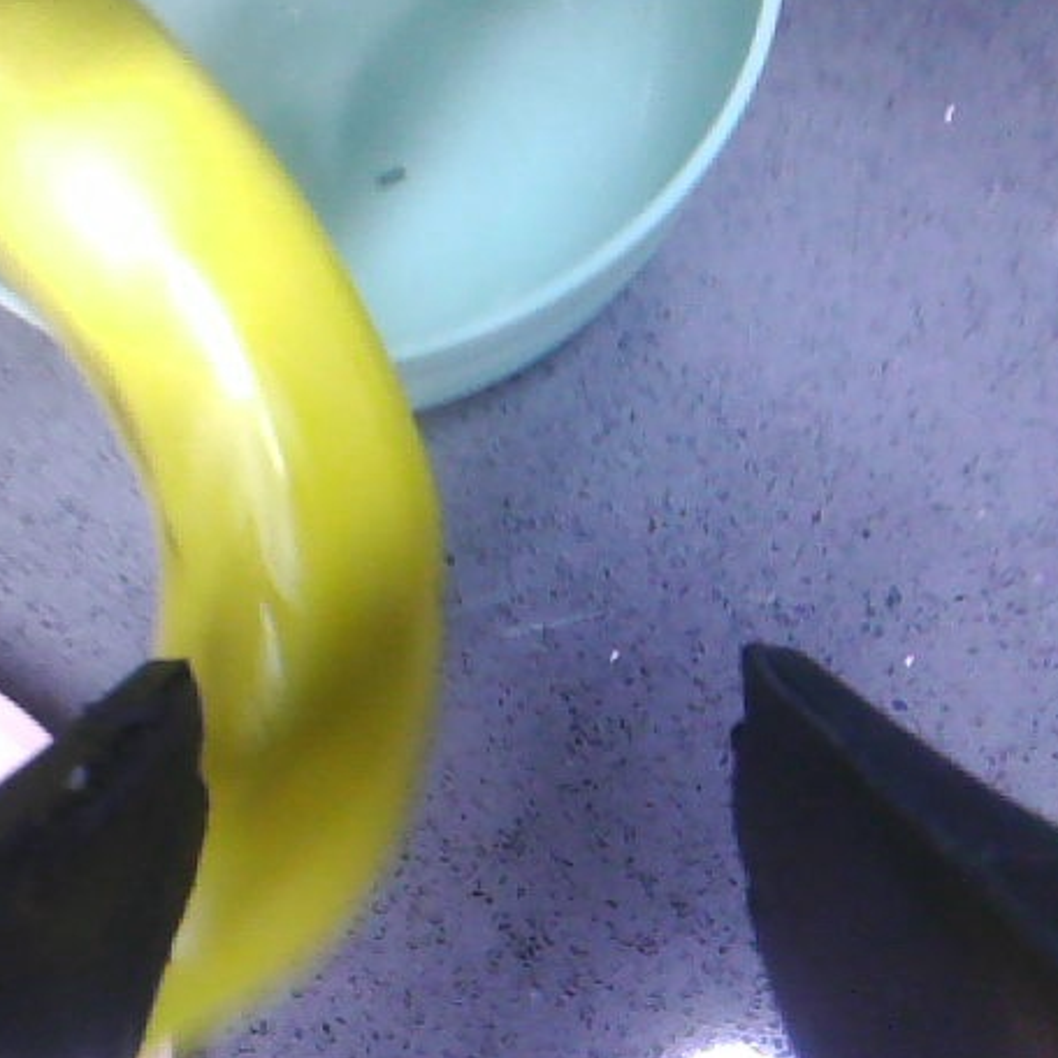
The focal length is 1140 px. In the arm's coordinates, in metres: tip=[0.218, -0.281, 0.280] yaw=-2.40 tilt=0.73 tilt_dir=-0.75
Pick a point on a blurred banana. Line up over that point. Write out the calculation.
Blurred banana: at (233, 488)
Spot straight below the gripper: (484, 855)
Gap right in the image ≈ -0.026 m
Gap up in the image ≈ 0.031 m
Image right, in the arm's axes = (cos(yaw), sin(yaw)) = (cos(-2.40), sin(-2.40)) = (-0.737, -0.675)
Image up, in the arm's axes = (-sin(yaw), cos(yaw)) = (0.675, -0.737)
Move = gap right × image right + gap up × image up = -0.026 × (-0.737, -0.675) + 0.031 × (0.675, -0.737) = (0.040, -0.005) m
Target = tip + move = (0.218, -0.281) + (0.040, -0.005) = (0.258, -0.286) m
Length of the move = √(0.040² + (-0.005)²) = 0.040 m
Lined up already (within 0.02 m)? 0.040 ≥ 0.02, so no
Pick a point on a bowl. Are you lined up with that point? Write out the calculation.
Bowl: at (509, 163)
Spot straight below the gripper: (484, 855)
Gap right in the image ≈ 0.003 m
Gap up in the image ≈ 0.183 m
Image right, in the arm's axes = (cos(yaw), sin(yaw)) = (cos(-2.40), sin(-2.40)) = (-0.737, -0.675)
Image up, in the arm's axes = (-sin(yaw), cos(yaw)) = (0.675, -0.737)
Move = gap right × image right + gap up × image up = 0.003 × (-0.737, -0.675) + 0.183 × (0.675, -0.737) = (0.121, -0.137) m
Target = tip + move = (0.218, -0.281) + (0.121, -0.137) = (0.339, -0.418) m
Length of the move = √(0.121² + (-0.137)²) = 0.183 m
Lined up (within 0.02 m)? 0.183 ≥ 0.02, so no
